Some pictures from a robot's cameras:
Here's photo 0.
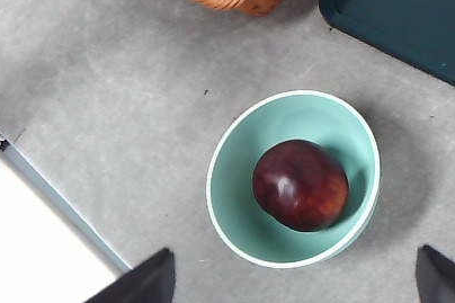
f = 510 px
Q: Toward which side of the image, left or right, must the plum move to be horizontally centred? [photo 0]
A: Left.
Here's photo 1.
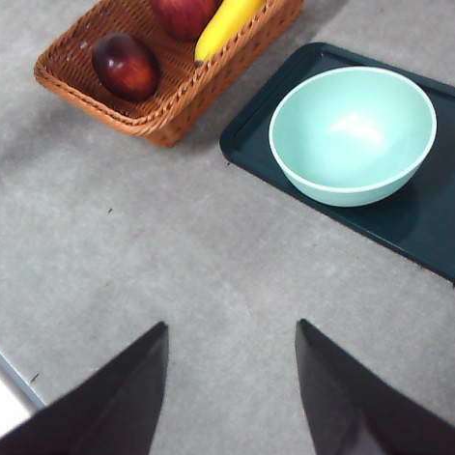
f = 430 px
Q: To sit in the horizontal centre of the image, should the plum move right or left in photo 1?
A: Right.
